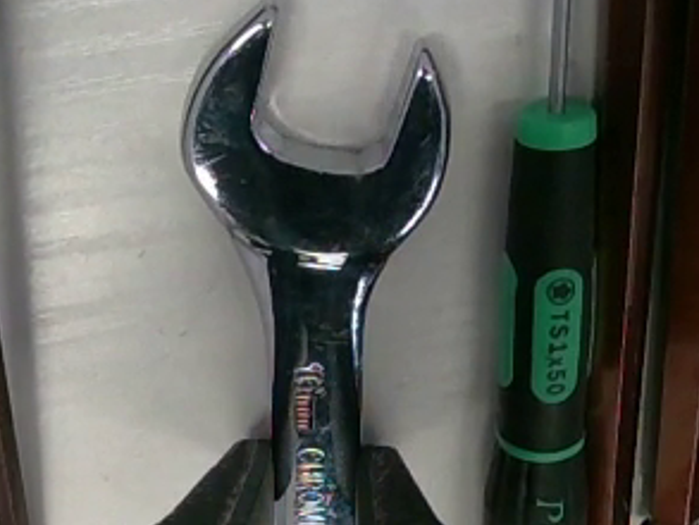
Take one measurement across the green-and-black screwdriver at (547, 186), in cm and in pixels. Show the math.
Physical span ≈ 1.0 cm
Endpoints: (512, 185), (595, 188)
Apparent span = √((595 - 512)² + (188 - 185)²) = 83 px
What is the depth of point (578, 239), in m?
0.119
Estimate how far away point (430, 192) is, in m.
0.117
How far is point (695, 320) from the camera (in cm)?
12.9
